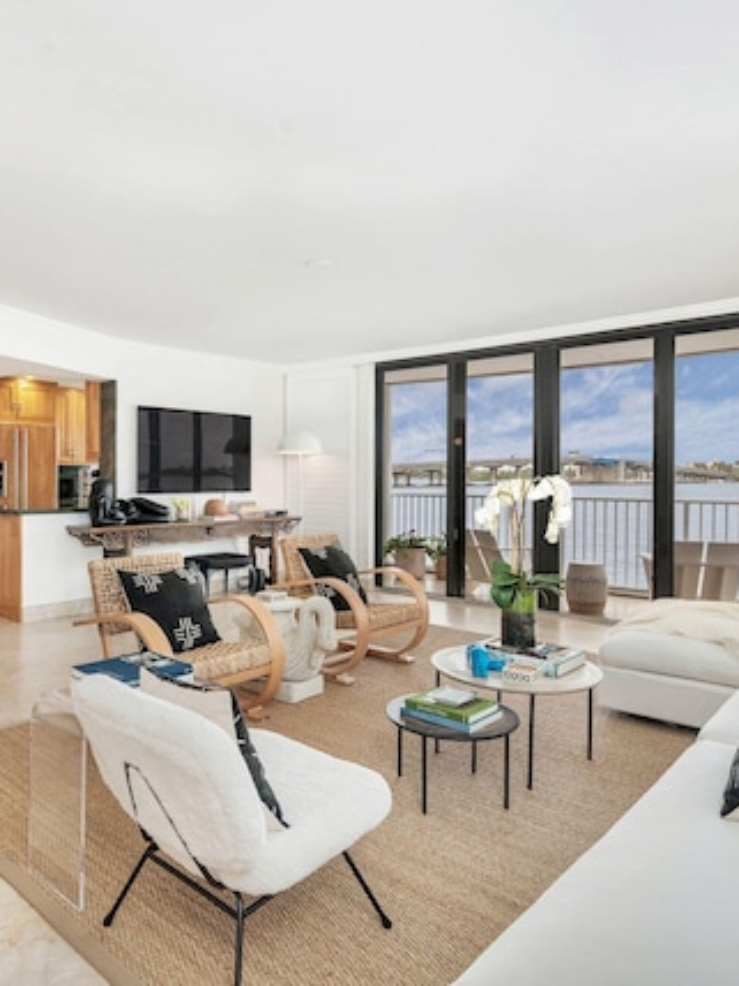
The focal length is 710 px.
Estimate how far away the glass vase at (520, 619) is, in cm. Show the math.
Edges: (517, 588), (517, 649)
Physical size ≈ 29.2 cm
Size in pixels = 649 − 588 = 61 px
Distance = focal length × physical size ÷ size in pixels = 710 × 29.2 ÷ 61 = 339.9 cm
